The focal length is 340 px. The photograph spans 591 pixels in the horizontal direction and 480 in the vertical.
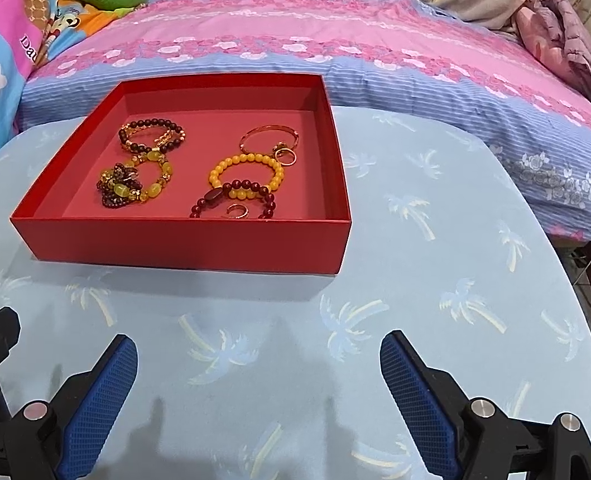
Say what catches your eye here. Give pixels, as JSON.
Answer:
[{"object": "gold bangle", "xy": [269, 135]}]

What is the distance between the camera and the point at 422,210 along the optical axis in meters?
0.285

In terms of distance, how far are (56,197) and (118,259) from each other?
0.327 feet

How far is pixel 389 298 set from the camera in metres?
0.225

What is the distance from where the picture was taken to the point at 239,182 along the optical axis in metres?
0.275

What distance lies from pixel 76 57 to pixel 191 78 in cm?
33.4

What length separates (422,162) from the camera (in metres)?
0.336

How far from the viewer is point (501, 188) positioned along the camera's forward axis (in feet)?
1.056

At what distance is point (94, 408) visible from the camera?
0.069 meters

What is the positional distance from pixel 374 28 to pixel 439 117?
32.9 centimetres

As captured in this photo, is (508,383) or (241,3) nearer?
(508,383)

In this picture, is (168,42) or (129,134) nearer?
(129,134)

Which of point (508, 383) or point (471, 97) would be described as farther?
point (471, 97)

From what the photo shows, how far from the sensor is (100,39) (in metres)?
0.535

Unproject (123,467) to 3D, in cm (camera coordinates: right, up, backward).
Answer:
(-8.9, -12.3, -14.0)

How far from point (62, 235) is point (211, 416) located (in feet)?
0.520

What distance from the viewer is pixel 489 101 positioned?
425mm

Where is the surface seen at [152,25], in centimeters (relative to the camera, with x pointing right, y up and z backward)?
(-28.6, 45.6, -58.0)
